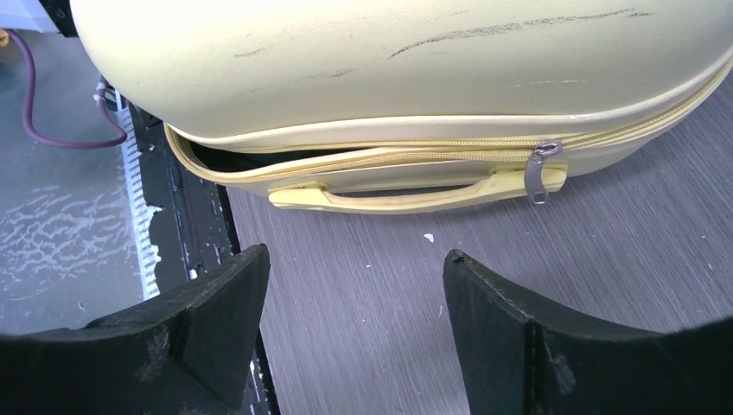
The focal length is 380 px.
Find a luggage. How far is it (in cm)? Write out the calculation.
Location: (327, 98)
Endpoints: (141, 106), (696, 106)
Size in the image = 696 − 141 = 555 px
True size ≈ 31.8 cm
Distance from the camera = focal length × true size ÷ size in the image = 380 × 31.8 ÷ 555 = 21.8 cm
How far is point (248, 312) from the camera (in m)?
0.12
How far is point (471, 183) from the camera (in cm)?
27.8
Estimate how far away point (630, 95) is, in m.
0.17
